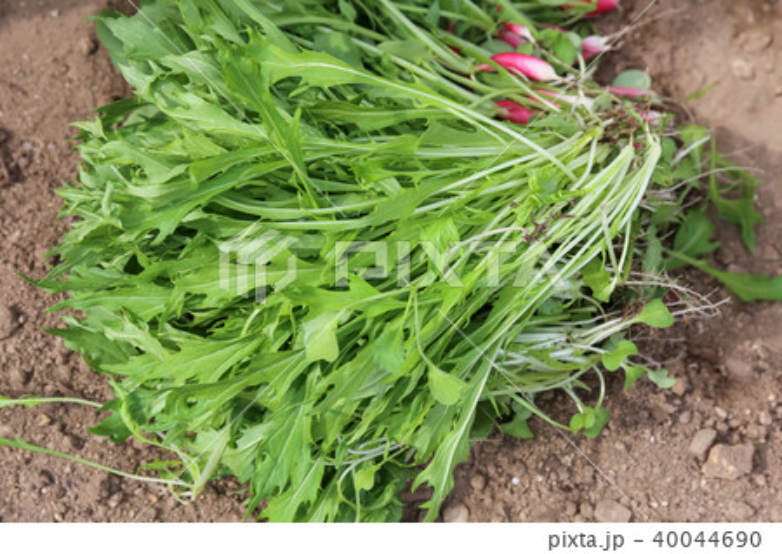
teleop here, will the small pebble near 728,461 fit between the pads at 30 millimetres open?
yes

Depth to the red radish near 523,66, please. I need it in millimeters.
601 millimetres

How long is the red radish near 523,66 at its longest point, in millimeters?
42 millimetres

Judging from the image, how far is the small pebble near 728,461 from the red radish near 523,66, in millimeters?
237 millimetres

What is the true length of the small pebble near 728,461, not its size in pixels, in millimeters?
28 millimetres

